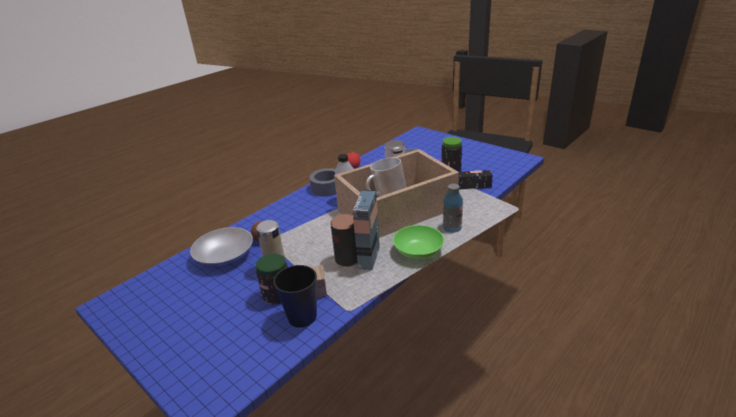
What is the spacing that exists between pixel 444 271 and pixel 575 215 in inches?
34.35

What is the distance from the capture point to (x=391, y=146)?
1.518 meters

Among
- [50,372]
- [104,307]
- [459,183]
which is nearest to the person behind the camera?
[104,307]

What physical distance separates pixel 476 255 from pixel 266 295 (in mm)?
1458

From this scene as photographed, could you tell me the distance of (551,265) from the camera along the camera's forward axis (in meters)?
2.219

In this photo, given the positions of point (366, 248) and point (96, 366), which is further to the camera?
point (96, 366)

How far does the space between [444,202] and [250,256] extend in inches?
21.39

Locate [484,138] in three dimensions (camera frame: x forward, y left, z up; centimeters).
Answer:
(239.5, -59.6, 35.7)

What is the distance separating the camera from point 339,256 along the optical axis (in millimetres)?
1179

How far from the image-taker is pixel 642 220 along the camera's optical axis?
2.486 m

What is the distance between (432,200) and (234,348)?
0.662 metres

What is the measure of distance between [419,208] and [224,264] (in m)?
0.547

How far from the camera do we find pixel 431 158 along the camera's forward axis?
1.427 meters

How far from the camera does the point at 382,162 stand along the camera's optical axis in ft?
4.607

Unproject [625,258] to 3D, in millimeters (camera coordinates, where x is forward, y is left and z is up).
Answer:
(2227, -1222, -237)

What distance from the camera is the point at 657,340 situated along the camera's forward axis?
179.8 centimetres

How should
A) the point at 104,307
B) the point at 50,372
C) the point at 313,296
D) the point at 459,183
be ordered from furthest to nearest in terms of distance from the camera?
the point at 50,372, the point at 459,183, the point at 104,307, the point at 313,296

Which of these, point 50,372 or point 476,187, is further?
point 50,372

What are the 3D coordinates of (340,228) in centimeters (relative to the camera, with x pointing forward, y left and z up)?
(113.2, 6.6, -4.7)

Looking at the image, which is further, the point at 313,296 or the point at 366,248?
the point at 366,248

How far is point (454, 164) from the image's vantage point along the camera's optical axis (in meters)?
1.550

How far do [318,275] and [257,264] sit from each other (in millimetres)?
142

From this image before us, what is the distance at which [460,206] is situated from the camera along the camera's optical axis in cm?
125.7
